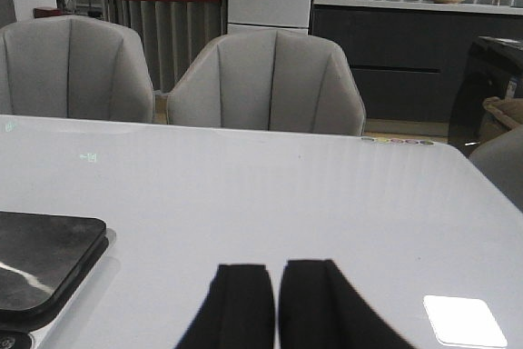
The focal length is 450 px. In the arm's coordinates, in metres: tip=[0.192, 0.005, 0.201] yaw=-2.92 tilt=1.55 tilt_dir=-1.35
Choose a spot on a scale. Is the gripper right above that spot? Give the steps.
Scale: pixel (29, 283)
Spot straight below the gripper: (277, 294)
Offset right in the image ~ -0.193 m
Offset up in the image ~ 0.203 m
Image right, in the arm's axes = (cos(yaw), sin(yaw)) = (cos(-2.92), sin(-2.92)) = (-0.976, -0.220)
Image up, in the arm's axes = (-sin(yaw), cos(yaw)) = (0.220, -0.976)
Move = offset right * image right + offset up * image up = -0.193 * (-0.976, -0.220) + 0.203 * (0.220, -0.976) = (0.233, -0.156) m
New position = tip + move = (0.192, 0.005) + (0.233, -0.156) = (0.425, -0.151) m
Length of the move = sqrt(0.233**2 + (-0.156)**2) = 0.280 m
Lined up (within 0.02 m)? 0.280 >= 0.02, so no
